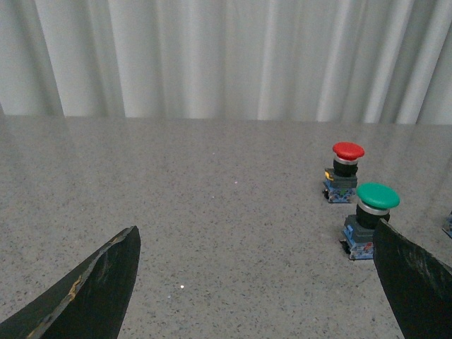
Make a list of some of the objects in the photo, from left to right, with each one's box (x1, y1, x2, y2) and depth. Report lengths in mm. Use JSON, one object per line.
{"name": "white curtain", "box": [0, 0, 452, 124], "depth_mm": 622}
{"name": "red push button", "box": [333, 142, 364, 161], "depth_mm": 344}
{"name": "green push button", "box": [356, 182, 400, 210], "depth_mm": 262}

